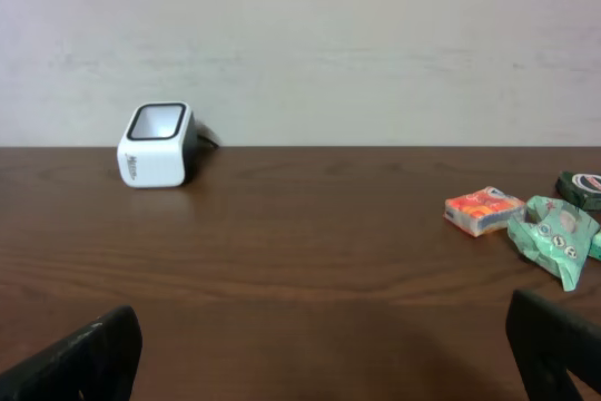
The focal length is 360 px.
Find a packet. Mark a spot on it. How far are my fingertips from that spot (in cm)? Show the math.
Where the fingertips would meet: pixel (313, 331), depth ≈ 9.5 cm
Packet: pixel (553, 240), depth ≈ 34.0 cm
Forward = object depth - fingertip depth = 34.0 - 9.5 = 24.5 cm
Right of the fingertips ≈ 22.7 cm
Down from the fingertips ≈ 0.4 cm
Total distance = √(forward² + right² + down²) = √(24.5² + 22.7² + 0.4²) = 33.4 cm
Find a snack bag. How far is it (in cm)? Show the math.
Position in the image: (479, 211)
Edge pixels: (451, 221), (518, 200)
Apparent size = √((518 - 451)² + (221 - 200)²) = 70 px
Actual size ≈ 7.8 cm
Depth = focal length × actual size / apparent size = 360 × 7.8 / 70 = 40.1 cm
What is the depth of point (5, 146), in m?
0.632
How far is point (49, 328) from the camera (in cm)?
30.2
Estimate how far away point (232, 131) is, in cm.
59.6
